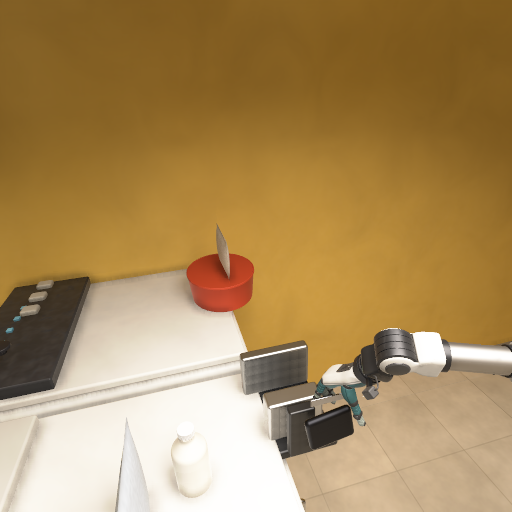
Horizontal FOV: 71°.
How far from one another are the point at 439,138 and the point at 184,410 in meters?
1.955

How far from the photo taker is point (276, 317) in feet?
7.356

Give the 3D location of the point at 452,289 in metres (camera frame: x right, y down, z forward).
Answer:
(1.403, 0.239, 2.539)

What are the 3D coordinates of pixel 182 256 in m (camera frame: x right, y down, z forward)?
(-0.397, 0.003, 1.922)

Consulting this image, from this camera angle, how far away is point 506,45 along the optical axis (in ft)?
6.290

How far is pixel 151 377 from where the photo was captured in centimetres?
123.6

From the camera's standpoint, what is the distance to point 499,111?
6.778 ft

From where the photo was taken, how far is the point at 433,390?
2.514 meters

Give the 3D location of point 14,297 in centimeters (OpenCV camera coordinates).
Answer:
(-113.4, 19.5, 167.0)

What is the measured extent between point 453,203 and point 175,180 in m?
1.714

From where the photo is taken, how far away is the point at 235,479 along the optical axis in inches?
35.14

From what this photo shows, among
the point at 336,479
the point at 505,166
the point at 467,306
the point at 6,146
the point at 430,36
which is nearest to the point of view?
the point at 6,146

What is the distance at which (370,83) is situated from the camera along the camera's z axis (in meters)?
1.812

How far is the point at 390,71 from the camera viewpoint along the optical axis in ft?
5.950

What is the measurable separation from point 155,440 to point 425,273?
205.1 cm

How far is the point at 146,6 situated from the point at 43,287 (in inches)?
52.78

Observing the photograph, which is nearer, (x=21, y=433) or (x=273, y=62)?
(x=21, y=433)

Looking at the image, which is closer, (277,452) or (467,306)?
(277,452)

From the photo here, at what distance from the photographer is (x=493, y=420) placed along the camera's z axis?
7.440ft

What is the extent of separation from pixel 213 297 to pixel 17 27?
130.4cm

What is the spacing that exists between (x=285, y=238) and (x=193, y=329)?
32.73 inches

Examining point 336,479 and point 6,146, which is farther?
point 336,479

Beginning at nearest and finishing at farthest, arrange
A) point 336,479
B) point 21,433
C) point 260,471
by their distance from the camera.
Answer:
1. point 260,471
2. point 21,433
3. point 336,479
